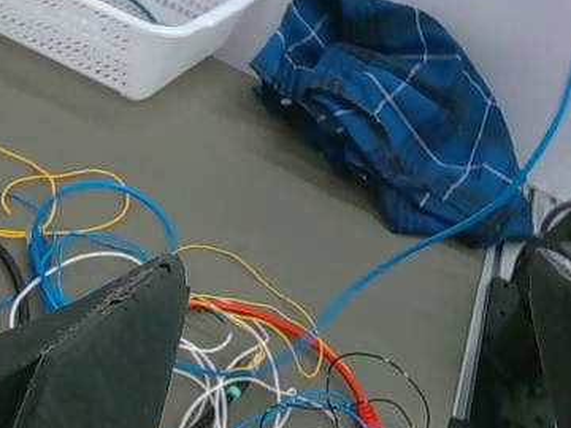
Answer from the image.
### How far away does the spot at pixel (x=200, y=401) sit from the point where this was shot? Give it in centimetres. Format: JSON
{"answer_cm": 41.0}

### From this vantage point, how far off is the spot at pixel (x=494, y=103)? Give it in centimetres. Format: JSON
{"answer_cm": 69.5}

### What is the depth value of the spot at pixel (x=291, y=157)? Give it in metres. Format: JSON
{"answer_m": 0.650}

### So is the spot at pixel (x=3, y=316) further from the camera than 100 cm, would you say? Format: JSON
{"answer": false}

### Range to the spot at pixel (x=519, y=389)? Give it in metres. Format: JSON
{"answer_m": 0.482}

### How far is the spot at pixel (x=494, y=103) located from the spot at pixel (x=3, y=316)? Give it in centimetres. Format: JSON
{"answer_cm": 53.9}

